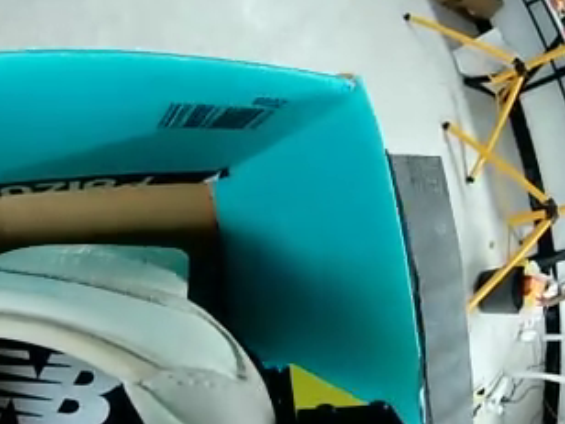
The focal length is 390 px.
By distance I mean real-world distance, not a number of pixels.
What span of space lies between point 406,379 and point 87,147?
0.506ft

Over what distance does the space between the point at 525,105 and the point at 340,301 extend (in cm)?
280.0

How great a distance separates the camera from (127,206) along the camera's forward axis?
22.3cm

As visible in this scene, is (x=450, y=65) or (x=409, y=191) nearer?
(x=409, y=191)

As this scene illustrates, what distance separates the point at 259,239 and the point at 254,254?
1.2 centimetres

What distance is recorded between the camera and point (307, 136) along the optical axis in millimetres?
163

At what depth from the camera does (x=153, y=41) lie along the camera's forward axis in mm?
1079

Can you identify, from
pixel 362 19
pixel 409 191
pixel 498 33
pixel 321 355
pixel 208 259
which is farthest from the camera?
pixel 498 33

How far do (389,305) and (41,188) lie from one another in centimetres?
18.6

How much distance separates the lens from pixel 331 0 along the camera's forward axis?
1.563 m

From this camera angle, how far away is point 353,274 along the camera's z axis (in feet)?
0.481

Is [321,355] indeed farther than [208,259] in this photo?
No

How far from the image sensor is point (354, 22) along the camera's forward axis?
1608mm

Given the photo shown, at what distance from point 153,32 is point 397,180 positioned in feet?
3.385

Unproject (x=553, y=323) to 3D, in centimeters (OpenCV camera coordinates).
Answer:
(189.9, 75.2, 212.2)

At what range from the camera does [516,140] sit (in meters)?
2.297

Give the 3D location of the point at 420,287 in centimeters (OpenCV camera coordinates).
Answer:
(14.0, 7.5, 36.6)

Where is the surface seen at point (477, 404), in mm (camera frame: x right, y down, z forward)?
(1011, 965, 1607)

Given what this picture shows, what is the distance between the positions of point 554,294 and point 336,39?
59.76 inches

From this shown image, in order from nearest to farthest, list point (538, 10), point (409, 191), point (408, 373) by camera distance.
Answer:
1. point (408, 373)
2. point (409, 191)
3. point (538, 10)

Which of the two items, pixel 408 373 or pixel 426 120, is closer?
pixel 408 373

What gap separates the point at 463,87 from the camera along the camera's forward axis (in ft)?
6.669

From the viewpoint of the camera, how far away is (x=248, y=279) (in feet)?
0.724
